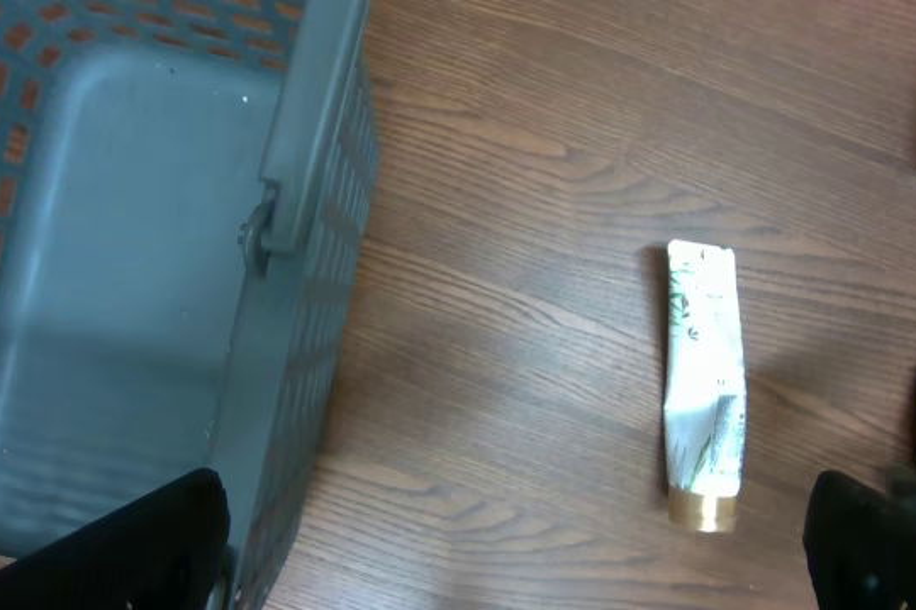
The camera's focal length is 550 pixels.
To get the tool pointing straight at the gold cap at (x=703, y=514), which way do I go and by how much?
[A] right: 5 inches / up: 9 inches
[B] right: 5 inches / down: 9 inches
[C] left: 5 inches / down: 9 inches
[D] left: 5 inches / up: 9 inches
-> B
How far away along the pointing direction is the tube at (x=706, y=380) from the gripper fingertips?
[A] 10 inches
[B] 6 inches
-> A
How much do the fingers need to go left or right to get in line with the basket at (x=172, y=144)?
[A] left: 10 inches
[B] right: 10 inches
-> A
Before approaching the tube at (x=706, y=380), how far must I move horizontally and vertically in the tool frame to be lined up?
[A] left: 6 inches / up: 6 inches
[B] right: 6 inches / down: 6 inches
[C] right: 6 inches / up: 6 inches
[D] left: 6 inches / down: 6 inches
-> B
